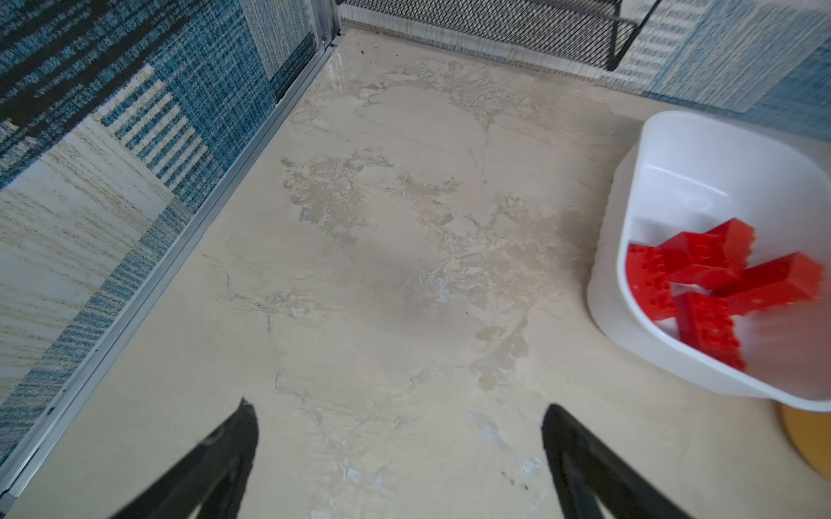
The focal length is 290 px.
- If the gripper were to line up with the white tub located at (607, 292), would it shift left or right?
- Right
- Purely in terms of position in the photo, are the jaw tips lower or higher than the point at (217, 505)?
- Higher
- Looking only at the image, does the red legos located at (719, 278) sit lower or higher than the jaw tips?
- Higher
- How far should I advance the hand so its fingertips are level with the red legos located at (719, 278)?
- 15.7 cm
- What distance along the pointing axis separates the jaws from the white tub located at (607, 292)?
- 13.5 cm
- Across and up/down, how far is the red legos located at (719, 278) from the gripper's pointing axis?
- Right: 29.1 cm, down: 5.0 cm
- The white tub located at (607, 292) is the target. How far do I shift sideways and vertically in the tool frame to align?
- Right: 17.4 cm, down: 4.8 cm
